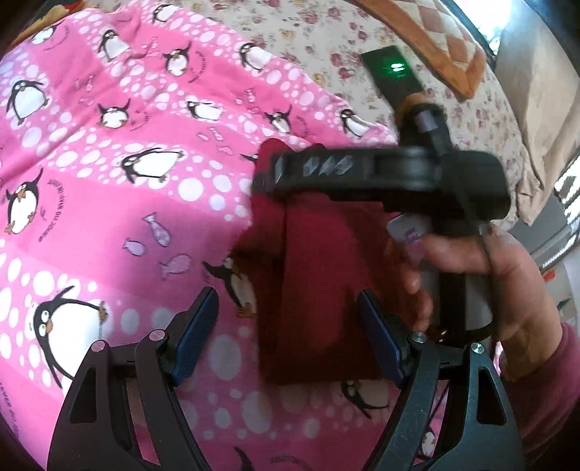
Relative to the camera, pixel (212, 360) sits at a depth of 4 inches.
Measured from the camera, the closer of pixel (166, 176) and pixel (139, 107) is pixel (166, 176).
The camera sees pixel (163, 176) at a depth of 6 inches.
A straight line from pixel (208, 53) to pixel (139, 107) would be 5 inches long.
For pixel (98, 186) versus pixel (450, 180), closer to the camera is pixel (450, 180).
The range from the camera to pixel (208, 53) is 9 inches.
